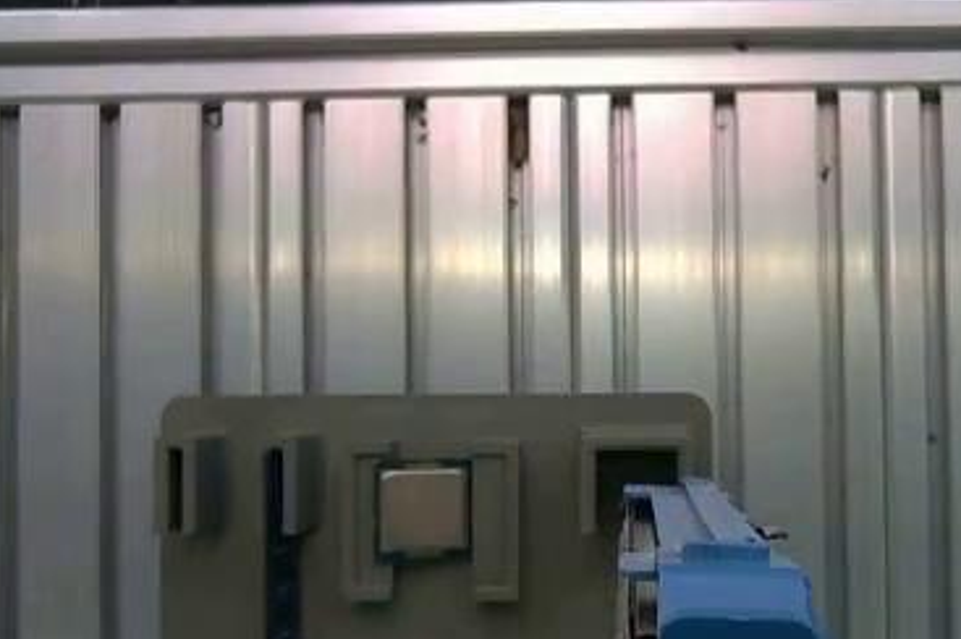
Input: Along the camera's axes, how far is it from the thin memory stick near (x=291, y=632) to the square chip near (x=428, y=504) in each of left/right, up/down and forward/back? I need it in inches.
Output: right: 2.0 inches; up: 1.9 inches; back: 0.1 inches
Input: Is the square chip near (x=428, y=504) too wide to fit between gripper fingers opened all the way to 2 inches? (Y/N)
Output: N
